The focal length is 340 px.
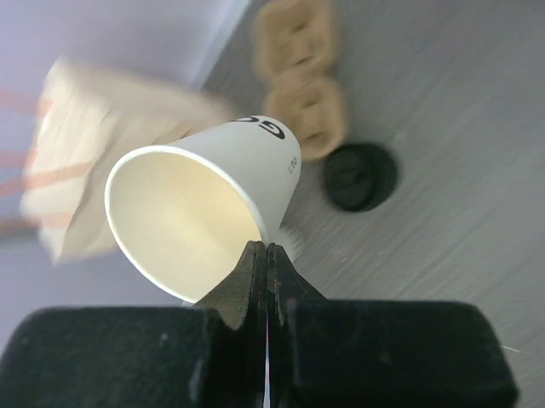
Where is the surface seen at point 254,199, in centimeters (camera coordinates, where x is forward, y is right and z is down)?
(13.4, -0.8, -0.3)

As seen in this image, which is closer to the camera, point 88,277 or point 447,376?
point 447,376

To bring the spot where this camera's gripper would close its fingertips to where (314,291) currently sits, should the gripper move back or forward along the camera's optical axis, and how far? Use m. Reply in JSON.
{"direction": "back", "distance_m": 0.063}

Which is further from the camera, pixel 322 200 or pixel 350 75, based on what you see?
pixel 322 200

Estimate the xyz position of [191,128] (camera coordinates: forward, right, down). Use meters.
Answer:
(0.427, -0.105, -0.099)

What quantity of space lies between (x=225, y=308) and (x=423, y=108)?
16.96 inches

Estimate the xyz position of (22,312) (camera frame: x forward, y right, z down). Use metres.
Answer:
(0.485, -0.368, 0.157)

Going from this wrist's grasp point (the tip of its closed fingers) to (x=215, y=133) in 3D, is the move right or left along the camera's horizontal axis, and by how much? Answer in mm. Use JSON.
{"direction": "left", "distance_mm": 24}

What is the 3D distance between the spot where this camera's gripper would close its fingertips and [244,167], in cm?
3.6

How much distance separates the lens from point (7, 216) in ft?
1.824

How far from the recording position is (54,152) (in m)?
0.378

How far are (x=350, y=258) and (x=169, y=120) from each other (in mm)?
316

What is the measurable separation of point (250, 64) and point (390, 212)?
0.322m

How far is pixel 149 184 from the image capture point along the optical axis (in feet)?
0.553

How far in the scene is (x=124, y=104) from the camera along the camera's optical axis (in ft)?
1.176

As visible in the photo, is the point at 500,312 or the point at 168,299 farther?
the point at 168,299

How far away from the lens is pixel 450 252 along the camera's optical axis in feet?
1.408

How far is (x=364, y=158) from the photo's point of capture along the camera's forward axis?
404mm

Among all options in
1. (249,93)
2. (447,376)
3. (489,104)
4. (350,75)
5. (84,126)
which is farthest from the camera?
(249,93)

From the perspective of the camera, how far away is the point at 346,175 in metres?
0.420

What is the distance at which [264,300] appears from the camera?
0.085m

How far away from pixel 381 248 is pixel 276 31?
334 mm

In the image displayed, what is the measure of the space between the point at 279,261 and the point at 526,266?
40.9cm

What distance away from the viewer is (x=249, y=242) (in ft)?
0.454

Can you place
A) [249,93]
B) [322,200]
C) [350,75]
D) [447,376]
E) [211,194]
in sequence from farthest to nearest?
[249,93] → [322,200] → [350,75] → [211,194] → [447,376]

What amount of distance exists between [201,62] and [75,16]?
22.5cm

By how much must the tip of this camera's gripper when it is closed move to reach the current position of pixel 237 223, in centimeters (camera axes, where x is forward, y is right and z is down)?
(4.8, -1.8, -0.8)
